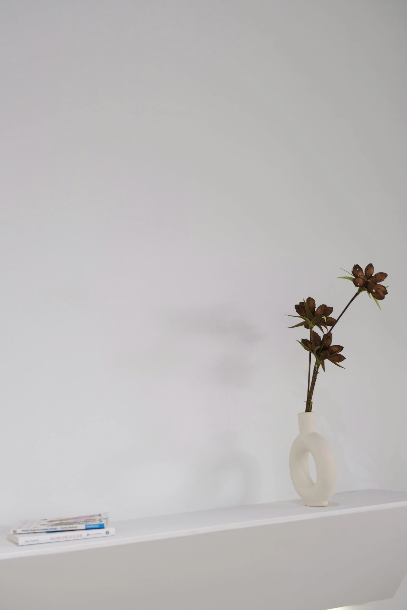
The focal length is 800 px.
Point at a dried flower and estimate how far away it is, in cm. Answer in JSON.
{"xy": [326, 348], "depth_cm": 188.0}
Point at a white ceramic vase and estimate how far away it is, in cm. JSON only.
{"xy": [320, 461], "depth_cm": 179.7}
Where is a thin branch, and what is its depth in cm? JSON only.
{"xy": [317, 366], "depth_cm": 187.7}
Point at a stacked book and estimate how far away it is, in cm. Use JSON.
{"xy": [61, 529], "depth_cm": 156.9}
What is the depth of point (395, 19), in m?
2.446
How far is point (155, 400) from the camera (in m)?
1.897
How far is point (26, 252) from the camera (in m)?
1.824
